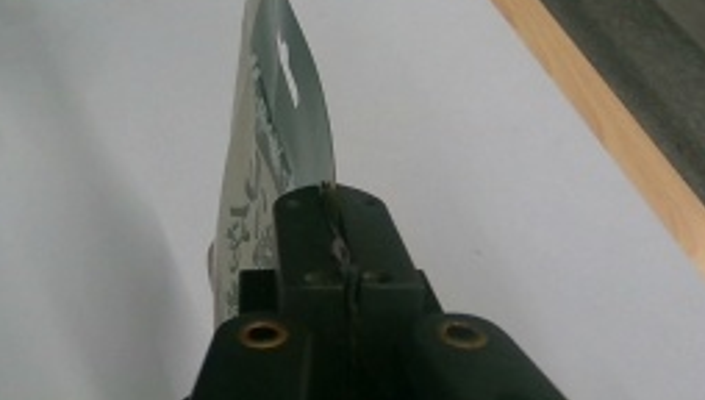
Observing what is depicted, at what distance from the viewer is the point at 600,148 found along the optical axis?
1.444 feet

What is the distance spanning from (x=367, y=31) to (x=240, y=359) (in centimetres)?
39.4

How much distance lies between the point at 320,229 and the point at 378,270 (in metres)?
0.02

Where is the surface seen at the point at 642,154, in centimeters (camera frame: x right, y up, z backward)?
(20.5, 3.3, -46.1)

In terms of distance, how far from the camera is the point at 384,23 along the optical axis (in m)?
0.44

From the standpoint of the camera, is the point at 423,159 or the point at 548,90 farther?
the point at 548,90

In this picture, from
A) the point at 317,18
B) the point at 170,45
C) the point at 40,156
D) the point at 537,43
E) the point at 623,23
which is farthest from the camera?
the point at 623,23

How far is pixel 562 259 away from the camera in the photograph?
15.42 inches

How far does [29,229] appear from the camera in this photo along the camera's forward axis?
31.1cm

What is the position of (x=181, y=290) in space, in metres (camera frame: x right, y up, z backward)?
(-0.093, -0.049, -0.319)

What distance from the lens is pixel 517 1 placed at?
50.5 cm

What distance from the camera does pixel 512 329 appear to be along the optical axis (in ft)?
1.19

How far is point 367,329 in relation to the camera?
0.08 meters

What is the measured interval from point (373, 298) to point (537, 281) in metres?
0.32

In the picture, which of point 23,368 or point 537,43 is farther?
point 537,43

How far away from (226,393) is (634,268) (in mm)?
389

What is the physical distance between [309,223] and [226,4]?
1.160ft

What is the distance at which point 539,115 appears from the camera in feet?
1.45

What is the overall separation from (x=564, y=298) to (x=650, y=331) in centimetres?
5.5

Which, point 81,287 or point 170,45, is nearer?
point 81,287

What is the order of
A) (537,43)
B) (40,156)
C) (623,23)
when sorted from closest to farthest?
(40,156)
(537,43)
(623,23)

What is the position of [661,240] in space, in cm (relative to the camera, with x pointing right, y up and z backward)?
(19.8, -2.6, -41.8)

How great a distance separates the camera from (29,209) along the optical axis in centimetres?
31.6
